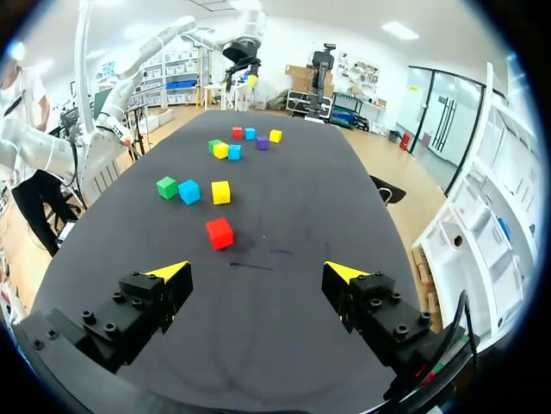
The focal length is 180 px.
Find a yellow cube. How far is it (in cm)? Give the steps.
Location: (220, 187)
Endpoints: (220, 182), (222, 203)
Span in pixels = √((222 − 220)² + (203 − 182)²) = 21 px
Real span ≈ 3.7 cm
Depth = focal length × real span ÷ span in pixels = 180 × 3.7 ÷ 21 = 31.7 cm
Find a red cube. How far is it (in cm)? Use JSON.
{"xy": [220, 233], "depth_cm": 24.4}
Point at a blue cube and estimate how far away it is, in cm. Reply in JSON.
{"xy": [190, 194], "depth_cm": 31.0}
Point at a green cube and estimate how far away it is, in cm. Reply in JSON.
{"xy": [167, 187], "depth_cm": 31.0}
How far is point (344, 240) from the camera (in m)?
0.29
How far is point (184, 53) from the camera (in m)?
3.06
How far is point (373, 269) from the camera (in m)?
0.25
